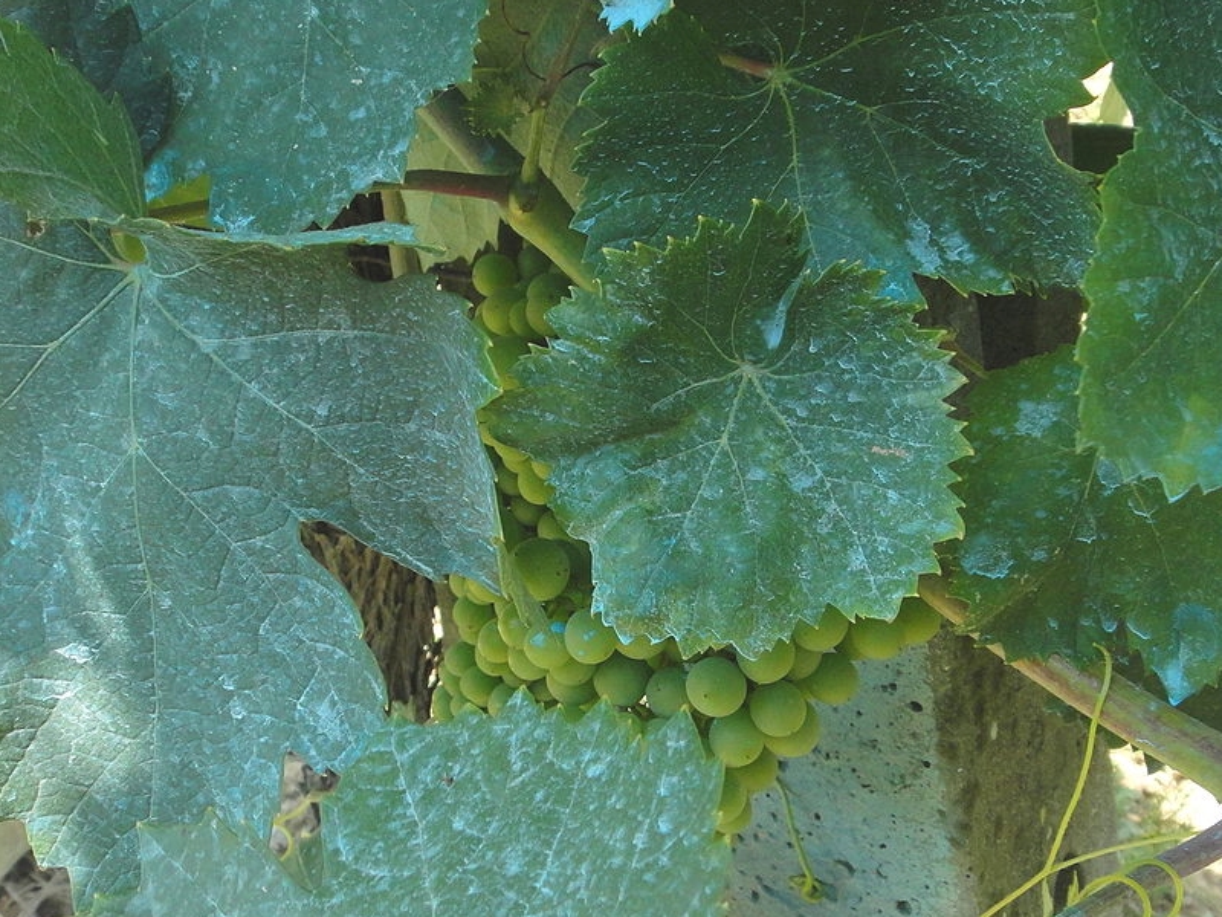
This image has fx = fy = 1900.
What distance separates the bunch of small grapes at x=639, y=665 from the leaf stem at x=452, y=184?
14 centimetres
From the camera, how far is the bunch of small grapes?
51 centimetres
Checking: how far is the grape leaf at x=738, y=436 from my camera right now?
44 centimetres
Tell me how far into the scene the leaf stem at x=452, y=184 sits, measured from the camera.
49 centimetres
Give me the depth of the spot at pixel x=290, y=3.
44 centimetres
